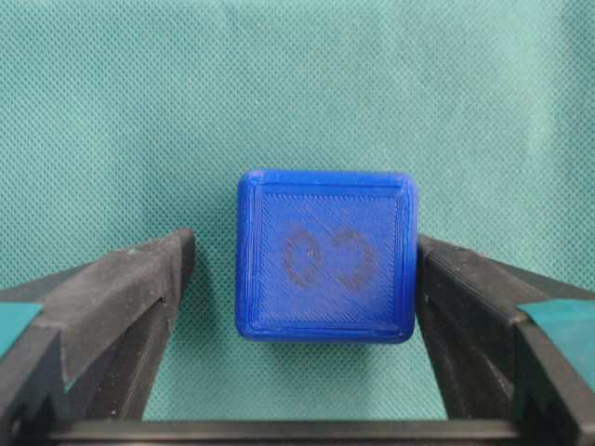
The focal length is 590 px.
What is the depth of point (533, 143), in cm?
16.8
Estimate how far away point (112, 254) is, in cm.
13.1
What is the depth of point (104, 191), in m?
0.167
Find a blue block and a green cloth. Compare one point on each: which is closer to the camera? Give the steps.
Blue block: pixel (327, 239), depth ≈ 13.4 cm
Green cloth: pixel (139, 104), depth ≈ 16.6 cm
Depths: 13.4 < 16.6
Closer to the camera: blue block
